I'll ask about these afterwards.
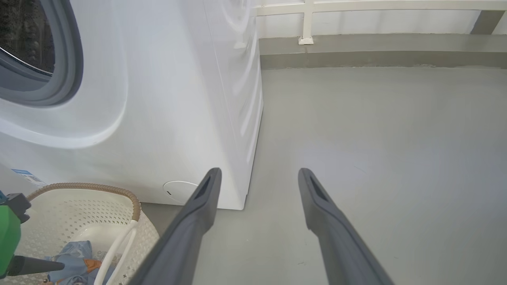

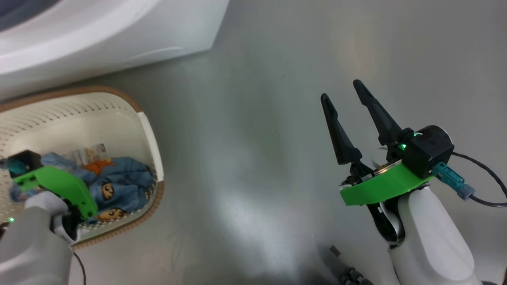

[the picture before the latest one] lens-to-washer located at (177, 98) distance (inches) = 8.9
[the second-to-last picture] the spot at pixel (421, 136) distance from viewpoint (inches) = 20.7
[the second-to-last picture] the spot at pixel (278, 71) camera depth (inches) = 34.7
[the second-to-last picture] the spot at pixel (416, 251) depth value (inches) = 13.4
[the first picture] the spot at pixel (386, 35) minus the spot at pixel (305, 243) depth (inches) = 20.0
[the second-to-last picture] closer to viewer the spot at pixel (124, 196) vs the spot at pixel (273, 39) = spot at pixel (124, 196)
